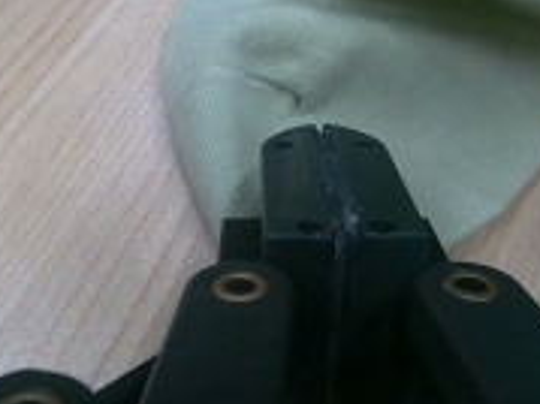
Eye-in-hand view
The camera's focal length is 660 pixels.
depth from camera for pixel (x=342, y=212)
approximately 81 mm
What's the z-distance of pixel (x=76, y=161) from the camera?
approximately 122 mm
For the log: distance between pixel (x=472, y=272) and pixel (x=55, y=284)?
approximately 71 mm
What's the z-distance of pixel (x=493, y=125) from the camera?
approximately 104 mm
